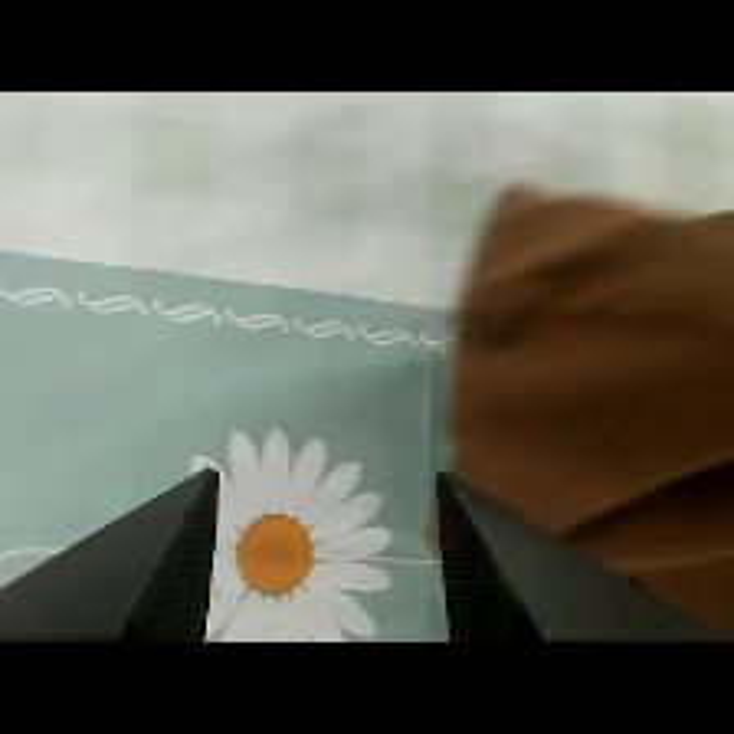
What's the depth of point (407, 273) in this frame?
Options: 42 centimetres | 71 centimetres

42 centimetres

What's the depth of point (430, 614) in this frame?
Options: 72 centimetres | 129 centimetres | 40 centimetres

40 centimetres

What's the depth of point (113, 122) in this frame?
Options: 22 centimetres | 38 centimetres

38 centimetres

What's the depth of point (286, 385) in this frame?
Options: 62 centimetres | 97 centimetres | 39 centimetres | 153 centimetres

39 centimetres

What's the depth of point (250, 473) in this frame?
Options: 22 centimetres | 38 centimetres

38 centimetres

